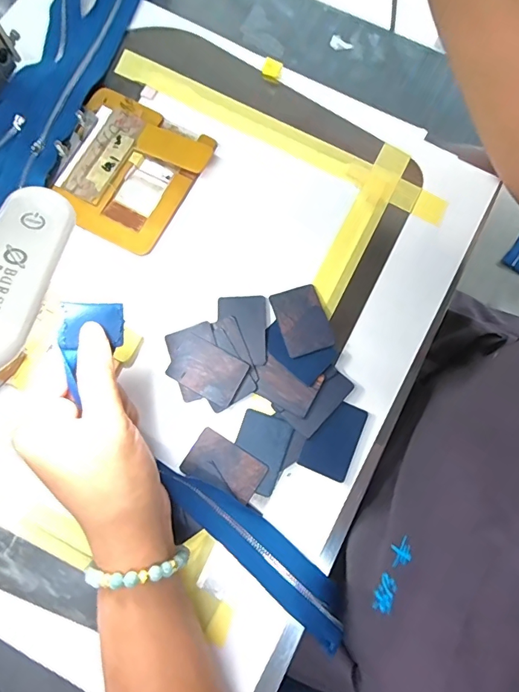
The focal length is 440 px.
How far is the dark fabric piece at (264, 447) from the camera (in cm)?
30.2
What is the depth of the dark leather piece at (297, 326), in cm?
32.2
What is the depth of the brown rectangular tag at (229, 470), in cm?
29.7
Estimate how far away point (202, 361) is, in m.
0.308
